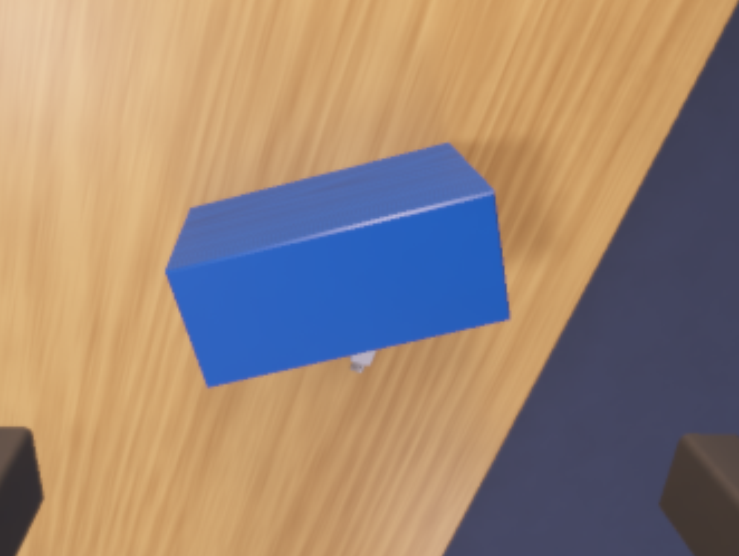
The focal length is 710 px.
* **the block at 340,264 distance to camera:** 0.293 m.
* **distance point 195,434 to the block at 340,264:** 0.191 m.
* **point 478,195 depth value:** 0.289 m.
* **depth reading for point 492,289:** 0.305 m.
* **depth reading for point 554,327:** 0.420 m.
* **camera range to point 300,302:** 0.298 m.
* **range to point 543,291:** 0.410 m.
